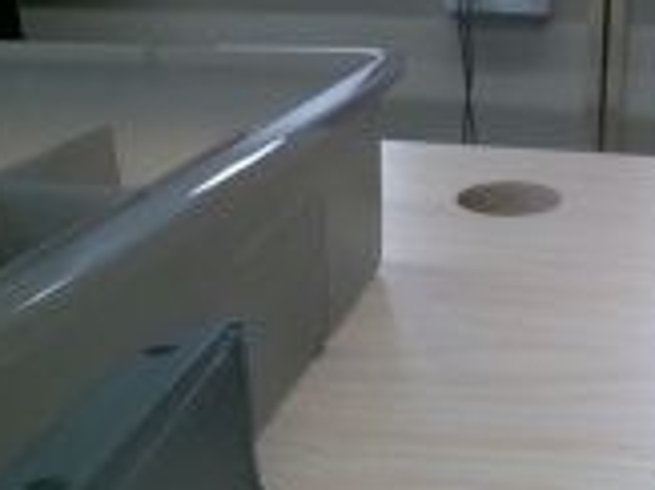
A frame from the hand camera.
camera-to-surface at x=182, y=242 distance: 0.19m.
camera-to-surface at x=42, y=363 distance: 0.15m.
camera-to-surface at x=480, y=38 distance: 1.40m.
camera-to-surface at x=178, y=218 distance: 0.17m.
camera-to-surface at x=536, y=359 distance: 0.26m.
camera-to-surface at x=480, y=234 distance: 0.37m.
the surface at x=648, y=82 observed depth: 1.30m.
